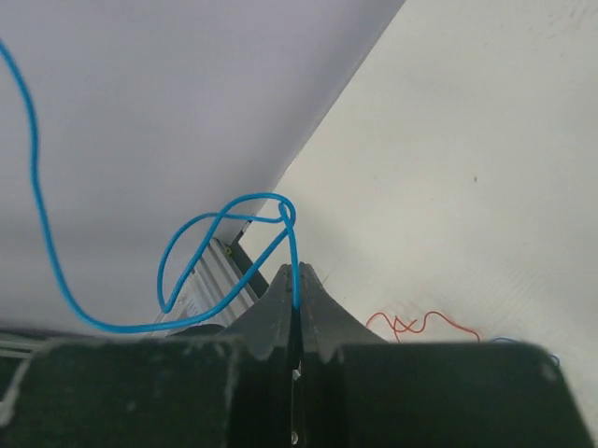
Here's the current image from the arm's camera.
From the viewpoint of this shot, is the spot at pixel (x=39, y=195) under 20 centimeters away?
No.
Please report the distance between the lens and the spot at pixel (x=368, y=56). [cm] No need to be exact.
59 centimeters.
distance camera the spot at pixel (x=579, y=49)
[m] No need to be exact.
0.37 meters.
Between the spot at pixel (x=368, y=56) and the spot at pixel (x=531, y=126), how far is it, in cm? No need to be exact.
30 centimeters.
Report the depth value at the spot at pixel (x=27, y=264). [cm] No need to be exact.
55 centimeters.
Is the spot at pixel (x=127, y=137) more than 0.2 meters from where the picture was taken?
Yes.
